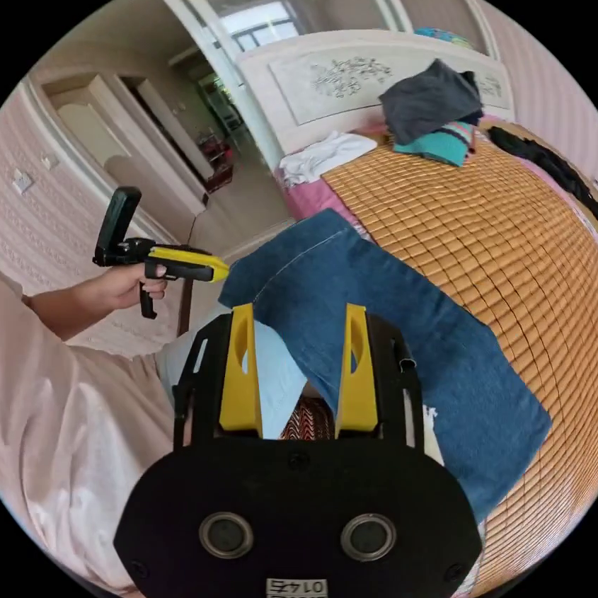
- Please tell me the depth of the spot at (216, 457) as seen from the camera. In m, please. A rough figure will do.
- 0.04 m.
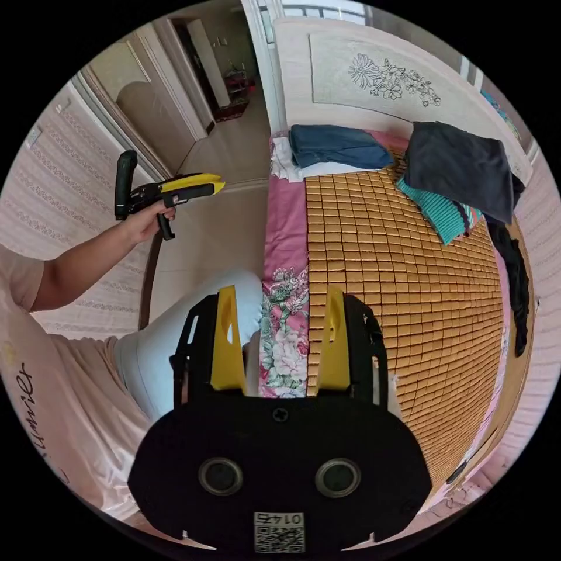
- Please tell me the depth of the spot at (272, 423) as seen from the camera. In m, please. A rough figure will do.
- 0.04 m.
